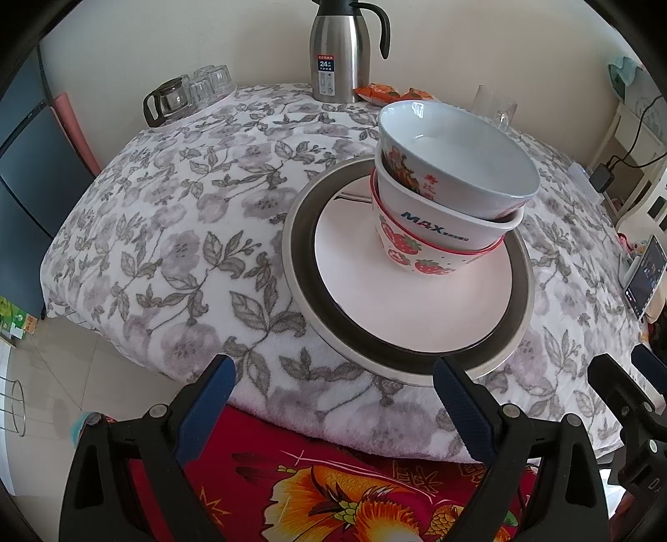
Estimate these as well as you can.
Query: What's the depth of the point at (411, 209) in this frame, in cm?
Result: 14.0
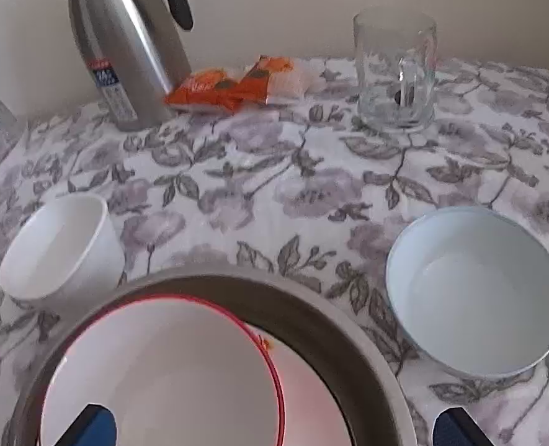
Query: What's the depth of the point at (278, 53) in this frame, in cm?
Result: 54.7
